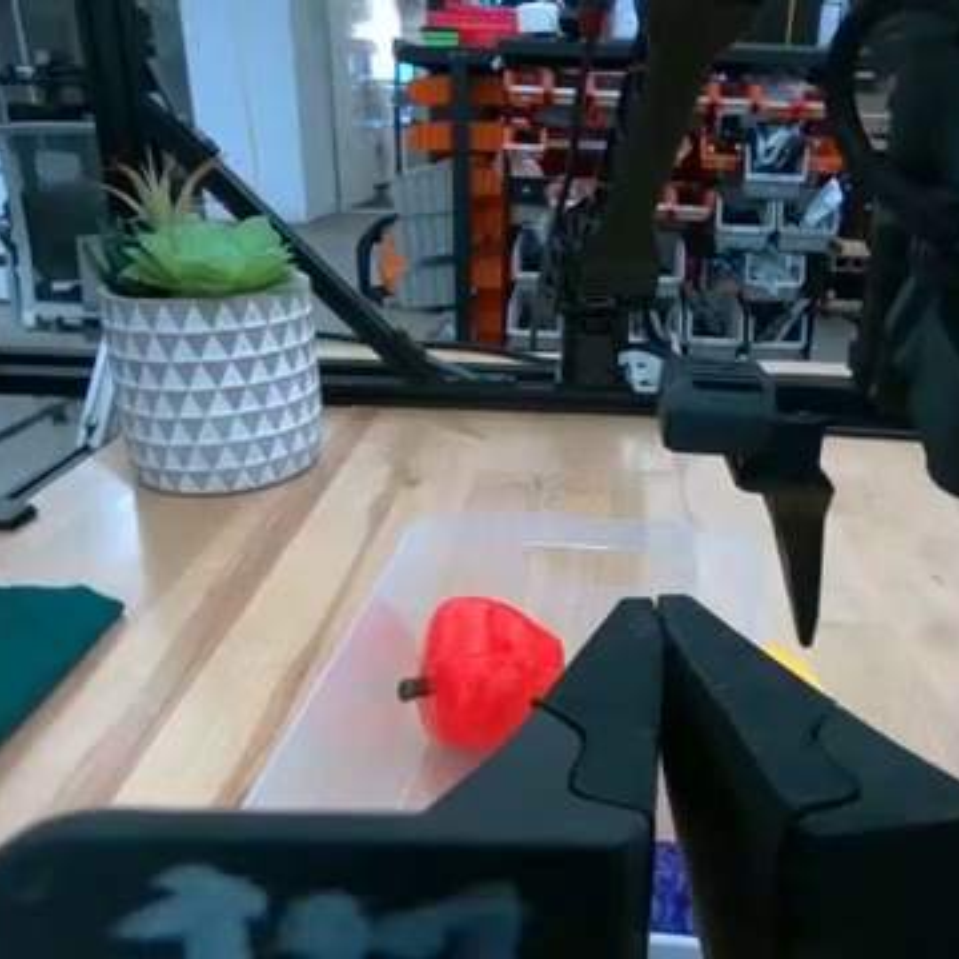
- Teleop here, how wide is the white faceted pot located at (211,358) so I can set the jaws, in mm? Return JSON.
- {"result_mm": 128}
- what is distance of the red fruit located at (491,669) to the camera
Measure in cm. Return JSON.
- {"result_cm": 32.8}
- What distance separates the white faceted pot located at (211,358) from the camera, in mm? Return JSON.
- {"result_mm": 528}
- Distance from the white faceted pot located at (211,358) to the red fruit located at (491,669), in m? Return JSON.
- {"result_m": 0.313}
